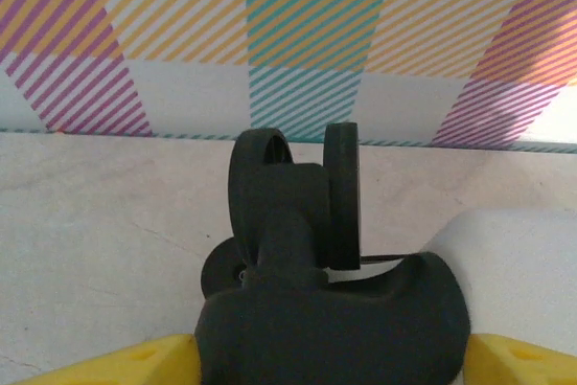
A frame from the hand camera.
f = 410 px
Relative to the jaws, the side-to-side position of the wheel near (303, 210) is 0.9 centimeters left.
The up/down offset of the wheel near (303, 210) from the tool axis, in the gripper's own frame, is 1.2 centimeters up.
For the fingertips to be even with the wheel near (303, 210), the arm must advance 4.9 centimeters.
